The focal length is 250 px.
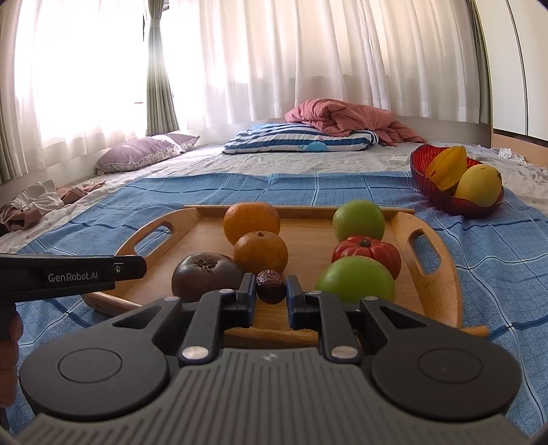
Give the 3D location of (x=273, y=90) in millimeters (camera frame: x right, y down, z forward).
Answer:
(16, -850, 1562)

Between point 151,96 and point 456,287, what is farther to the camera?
point 151,96

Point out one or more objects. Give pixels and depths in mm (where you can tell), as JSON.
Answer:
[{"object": "green fruit", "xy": [355, 278], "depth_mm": 164}, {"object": "red bowl", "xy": [424, 186], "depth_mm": 410}, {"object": "dark purple fruit", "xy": [204, 275], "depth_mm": 197}, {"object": "darker date", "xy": [271, 286]}]

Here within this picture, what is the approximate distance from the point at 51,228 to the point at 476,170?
0.942m

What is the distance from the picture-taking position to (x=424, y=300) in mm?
196

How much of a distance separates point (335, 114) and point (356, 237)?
3.120 feet

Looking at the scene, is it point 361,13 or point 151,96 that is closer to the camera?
point 361,13

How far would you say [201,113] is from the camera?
169.4 cm

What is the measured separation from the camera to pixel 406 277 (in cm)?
23.4

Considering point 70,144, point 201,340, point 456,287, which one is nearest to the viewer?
point 201,340

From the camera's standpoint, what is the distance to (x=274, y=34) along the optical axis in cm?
137.3

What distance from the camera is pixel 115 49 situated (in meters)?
1.241

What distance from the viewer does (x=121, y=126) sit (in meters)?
1.369

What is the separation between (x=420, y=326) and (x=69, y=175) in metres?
1.544

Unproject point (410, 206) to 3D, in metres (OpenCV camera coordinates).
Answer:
(0.246, -0.019, 0.406)

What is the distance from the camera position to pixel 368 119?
3.712ft

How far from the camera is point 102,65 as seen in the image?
45.55 inches

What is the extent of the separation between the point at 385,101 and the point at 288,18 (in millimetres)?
845
